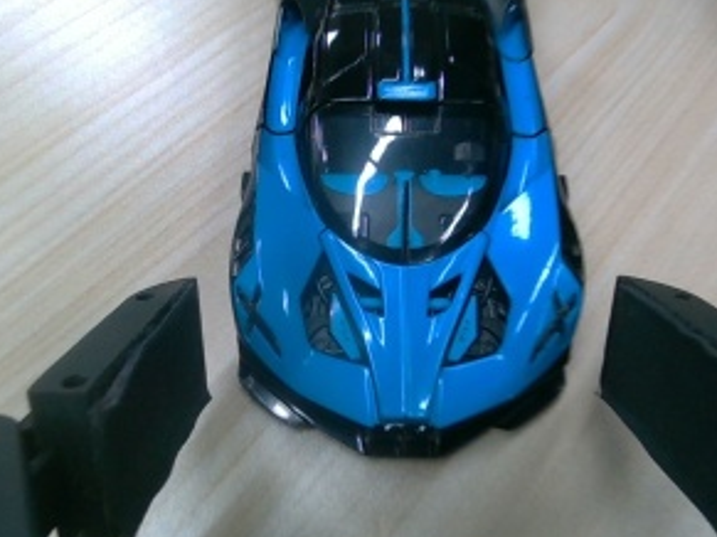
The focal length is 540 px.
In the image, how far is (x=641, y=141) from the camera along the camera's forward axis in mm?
147

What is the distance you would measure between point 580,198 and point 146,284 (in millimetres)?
111

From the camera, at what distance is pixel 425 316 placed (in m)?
0.087

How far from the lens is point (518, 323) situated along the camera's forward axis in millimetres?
88

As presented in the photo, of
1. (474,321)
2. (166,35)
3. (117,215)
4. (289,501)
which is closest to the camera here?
(474,321)

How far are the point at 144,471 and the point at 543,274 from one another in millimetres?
67

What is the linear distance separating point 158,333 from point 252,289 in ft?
0.064

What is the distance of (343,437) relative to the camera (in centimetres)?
10.2

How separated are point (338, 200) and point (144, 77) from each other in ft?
0.334

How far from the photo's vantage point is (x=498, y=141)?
0.091 metres

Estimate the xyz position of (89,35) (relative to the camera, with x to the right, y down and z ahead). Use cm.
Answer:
(-8.4, -7.2, 16.5)

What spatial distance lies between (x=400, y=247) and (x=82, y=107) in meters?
0.116

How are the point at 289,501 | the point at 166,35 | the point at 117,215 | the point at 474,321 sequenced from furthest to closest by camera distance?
the point at 166,35, the point at 117,215, the point at 289,501, the point at 474,321

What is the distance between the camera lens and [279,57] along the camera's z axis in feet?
0.333

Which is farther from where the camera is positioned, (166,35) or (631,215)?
(166,35)

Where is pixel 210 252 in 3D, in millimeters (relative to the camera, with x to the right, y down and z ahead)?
(-37, -4, 132)

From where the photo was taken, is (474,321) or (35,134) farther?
(35,134)

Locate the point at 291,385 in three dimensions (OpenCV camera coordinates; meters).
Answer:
(-0.013, 0.023, 0.103)

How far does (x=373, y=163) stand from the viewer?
8.9 cm

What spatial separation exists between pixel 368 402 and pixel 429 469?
0.024m

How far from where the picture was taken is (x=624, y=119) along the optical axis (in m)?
0.151

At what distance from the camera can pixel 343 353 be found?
9.9 centimetres
